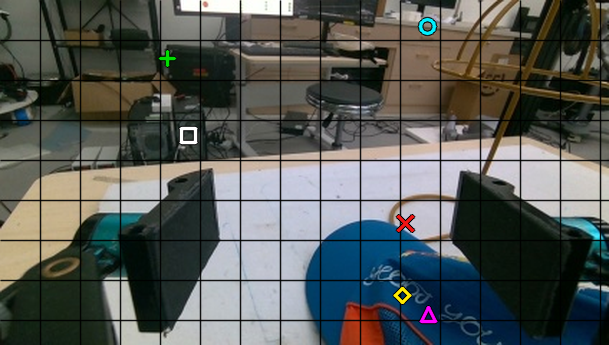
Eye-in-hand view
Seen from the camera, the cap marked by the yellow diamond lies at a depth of 20.3 cm.
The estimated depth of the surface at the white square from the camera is 162.2 cm.
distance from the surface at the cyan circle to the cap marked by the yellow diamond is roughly 305.3 cm
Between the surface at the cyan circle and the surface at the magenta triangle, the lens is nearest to the surface at the magenta triangle.
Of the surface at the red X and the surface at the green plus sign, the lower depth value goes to the surface at the red X.
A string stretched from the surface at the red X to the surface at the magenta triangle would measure 18.5 cm.
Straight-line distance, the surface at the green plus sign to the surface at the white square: 129.4 cm.
